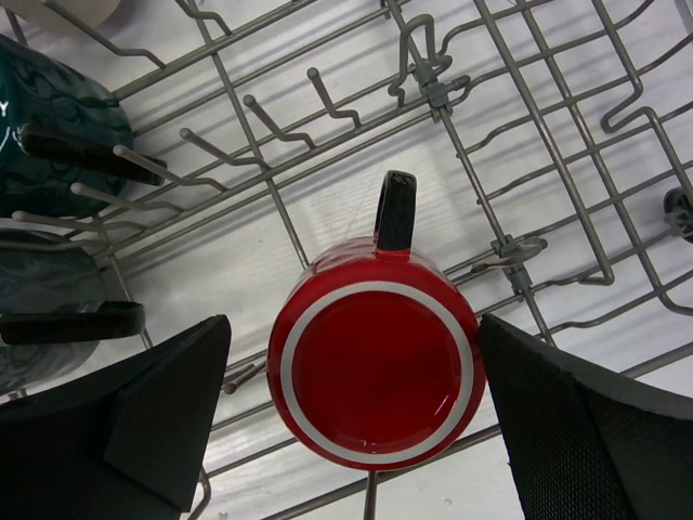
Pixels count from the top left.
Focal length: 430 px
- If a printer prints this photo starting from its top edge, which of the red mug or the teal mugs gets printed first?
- The teal mugs.
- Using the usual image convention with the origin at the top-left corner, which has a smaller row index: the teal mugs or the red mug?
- The teal mugs.
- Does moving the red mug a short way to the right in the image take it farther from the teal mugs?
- Yes.
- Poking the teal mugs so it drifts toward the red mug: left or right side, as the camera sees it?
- Left.
